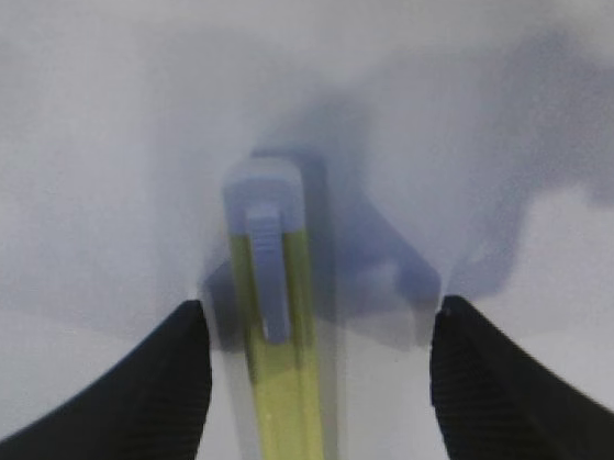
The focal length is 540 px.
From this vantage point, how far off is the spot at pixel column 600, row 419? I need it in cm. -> Roughly 7.3 cm.
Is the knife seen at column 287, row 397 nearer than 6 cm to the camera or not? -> no
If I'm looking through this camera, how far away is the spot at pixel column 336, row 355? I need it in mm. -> Its depth is about 129 mm.
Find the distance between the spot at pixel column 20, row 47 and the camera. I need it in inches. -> It's about 3.8 in away.
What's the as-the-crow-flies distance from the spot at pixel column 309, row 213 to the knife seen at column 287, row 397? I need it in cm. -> Close to 4.3 cm.
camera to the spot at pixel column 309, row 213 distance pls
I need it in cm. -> Its depth is about 11.2 cm.
